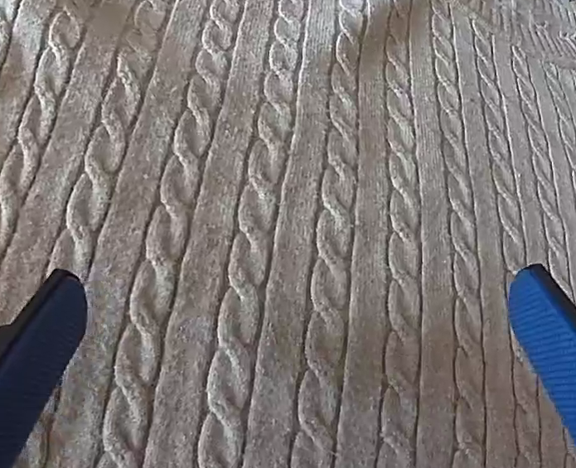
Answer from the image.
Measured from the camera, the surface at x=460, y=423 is 157 mm away.
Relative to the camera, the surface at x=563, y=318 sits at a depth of 87 mm.
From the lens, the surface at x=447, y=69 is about 241 mm away.
